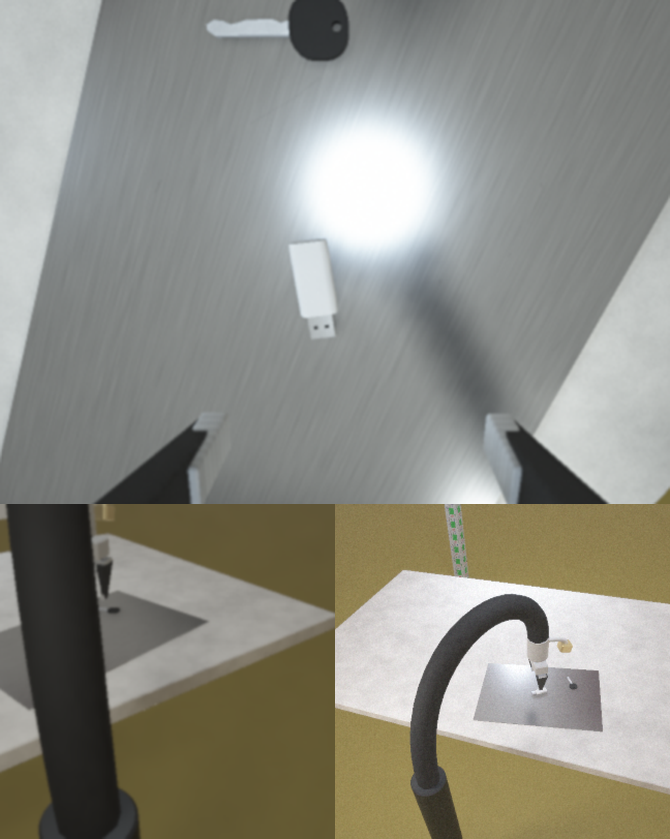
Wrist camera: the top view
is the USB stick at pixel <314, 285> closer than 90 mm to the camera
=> No.
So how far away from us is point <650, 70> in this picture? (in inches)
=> 6.1 in.
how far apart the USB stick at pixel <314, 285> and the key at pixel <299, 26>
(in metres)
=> 0.109 m.
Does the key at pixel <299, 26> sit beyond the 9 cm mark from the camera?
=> Yes.
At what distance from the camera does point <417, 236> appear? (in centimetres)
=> 18.1 cm.
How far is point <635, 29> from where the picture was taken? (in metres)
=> 0.153 m.
